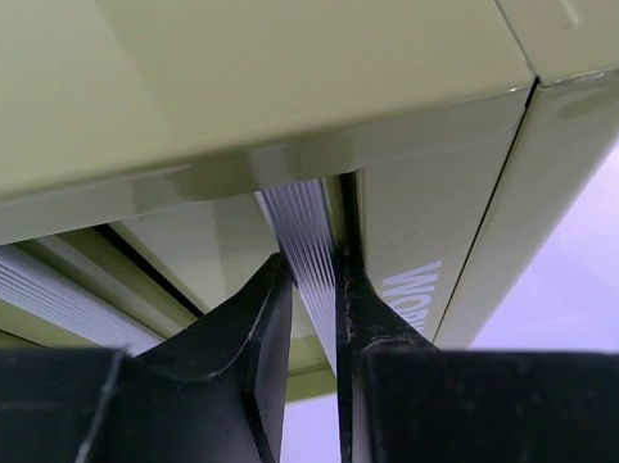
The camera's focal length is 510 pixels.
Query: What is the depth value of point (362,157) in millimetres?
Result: 89 mm.
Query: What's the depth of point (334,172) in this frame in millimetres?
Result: 92 mm.
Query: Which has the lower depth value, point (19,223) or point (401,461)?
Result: Point (401,461).
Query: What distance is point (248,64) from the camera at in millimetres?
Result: 85 mm.
